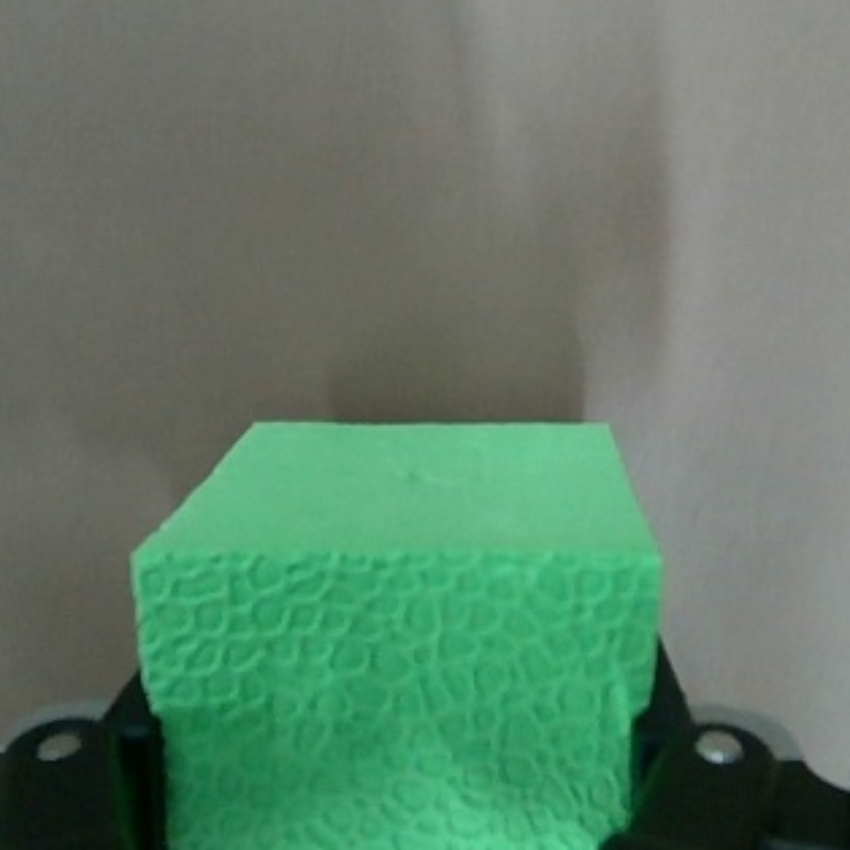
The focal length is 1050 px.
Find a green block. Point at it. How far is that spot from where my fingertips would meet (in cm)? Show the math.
Where the fingertips would meet: pixel (416, 687), depth: about 16.4 cm
Green block: pixel (399, 618), depth: about 11.8 cm
Forward = object depth - fingertip depth = 11.8 - 16.4 = -4.6 cm
Right of the fingertips: about 0.1 cm
Down from the fingertips: about -2.5 cm
Distance = sqrt(forward^2 + right^2 + down^2) = sqrt((-4.6)^2 + 0.1^2 + (-2.5)^2) = 5.2 cm
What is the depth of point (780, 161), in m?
0.18
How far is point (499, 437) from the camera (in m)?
0.17
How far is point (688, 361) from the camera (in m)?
0.19
